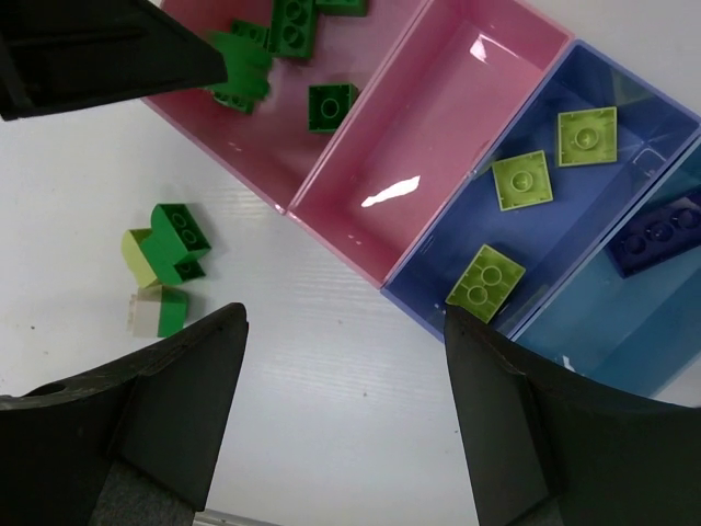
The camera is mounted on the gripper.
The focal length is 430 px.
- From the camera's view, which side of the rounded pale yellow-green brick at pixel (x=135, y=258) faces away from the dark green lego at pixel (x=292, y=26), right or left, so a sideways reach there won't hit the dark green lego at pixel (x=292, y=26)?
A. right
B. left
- B
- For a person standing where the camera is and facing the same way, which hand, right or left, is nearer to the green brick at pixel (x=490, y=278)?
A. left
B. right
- B
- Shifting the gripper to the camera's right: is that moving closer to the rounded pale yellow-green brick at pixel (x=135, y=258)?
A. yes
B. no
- B
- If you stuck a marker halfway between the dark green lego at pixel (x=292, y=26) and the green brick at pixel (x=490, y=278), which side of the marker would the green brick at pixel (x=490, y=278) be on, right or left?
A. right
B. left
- A
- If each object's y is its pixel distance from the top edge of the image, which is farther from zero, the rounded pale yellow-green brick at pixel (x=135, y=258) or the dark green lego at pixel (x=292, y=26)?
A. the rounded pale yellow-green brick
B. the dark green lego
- A
